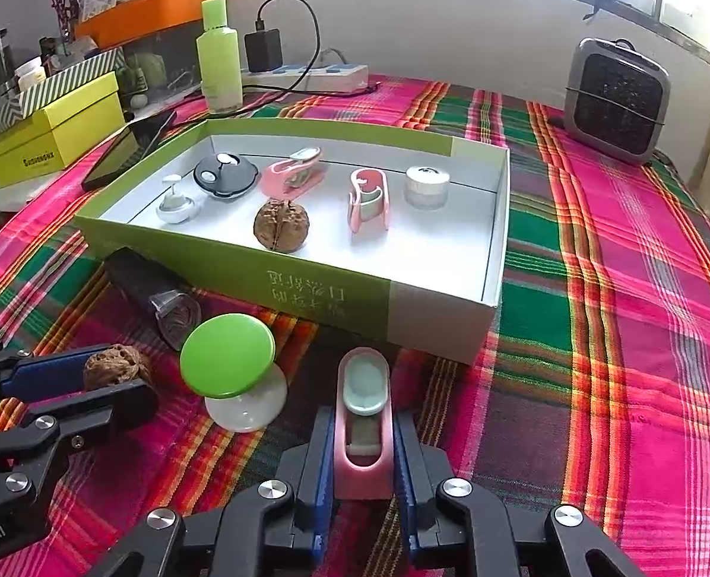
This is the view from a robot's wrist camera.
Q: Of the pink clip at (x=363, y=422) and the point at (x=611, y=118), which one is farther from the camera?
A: point at (x=611, y=118)
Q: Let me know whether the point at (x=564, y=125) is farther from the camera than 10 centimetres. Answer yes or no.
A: yes
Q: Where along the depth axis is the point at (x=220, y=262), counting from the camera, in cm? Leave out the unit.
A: 15.1
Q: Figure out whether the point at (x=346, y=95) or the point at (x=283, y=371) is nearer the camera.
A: point at (x=283, y=371)
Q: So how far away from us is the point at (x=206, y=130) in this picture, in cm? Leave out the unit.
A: 27.5
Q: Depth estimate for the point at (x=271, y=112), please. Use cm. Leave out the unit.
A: 37.0
